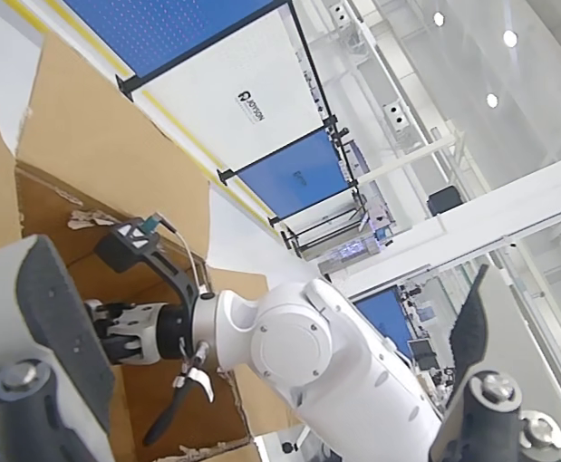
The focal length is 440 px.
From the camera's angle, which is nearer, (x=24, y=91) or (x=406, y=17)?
(x=24, y=91)

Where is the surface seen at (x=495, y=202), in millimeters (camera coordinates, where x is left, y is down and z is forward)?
(-3203, -423, 6543)

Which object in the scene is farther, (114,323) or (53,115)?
(114,323)

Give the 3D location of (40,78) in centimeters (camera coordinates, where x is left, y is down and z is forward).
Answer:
(19.3, -12.3, 34.2)

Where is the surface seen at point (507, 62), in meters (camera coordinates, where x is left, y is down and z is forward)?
(-3.799, -2.831, 7.359)

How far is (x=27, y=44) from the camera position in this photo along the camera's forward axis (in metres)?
1.840

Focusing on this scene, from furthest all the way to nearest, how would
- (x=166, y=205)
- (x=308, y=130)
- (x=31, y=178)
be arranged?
(x=308, y=130) → (x=166, y=205) → (x=31, y=178)

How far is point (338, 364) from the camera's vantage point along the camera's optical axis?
38.9 centimetres

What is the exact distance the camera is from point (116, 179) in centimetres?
41.9

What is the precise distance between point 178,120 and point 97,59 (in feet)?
2.513

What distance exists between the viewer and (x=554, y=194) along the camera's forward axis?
637.4cm

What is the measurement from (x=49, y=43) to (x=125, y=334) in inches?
10.52

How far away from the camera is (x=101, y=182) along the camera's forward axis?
399mm

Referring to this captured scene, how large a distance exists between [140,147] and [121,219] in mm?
88

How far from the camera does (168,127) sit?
3.079m

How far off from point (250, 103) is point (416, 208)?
5045 mm

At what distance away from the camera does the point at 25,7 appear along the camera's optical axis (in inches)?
74.37

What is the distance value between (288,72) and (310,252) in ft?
11.367

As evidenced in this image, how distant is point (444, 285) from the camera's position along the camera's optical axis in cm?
754.5

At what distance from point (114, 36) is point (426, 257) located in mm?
5518

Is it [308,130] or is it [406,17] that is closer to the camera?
[308,130]

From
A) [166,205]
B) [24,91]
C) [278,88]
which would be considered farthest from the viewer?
[278,88]

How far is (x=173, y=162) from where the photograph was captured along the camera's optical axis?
0.526 metres
